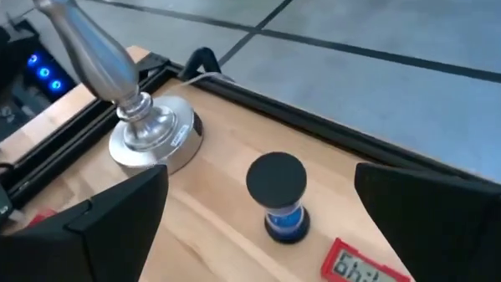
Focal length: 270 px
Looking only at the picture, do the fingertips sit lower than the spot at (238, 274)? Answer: no
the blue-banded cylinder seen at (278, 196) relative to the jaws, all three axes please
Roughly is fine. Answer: 2 cm right, 6 cm down and 7 cm forward
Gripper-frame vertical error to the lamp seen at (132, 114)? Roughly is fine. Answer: 4 cm down
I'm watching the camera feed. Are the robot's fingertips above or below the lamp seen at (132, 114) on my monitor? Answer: below
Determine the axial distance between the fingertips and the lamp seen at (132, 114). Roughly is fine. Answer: approximately 22 cm
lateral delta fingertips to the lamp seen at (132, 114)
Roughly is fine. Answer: 14 cm left
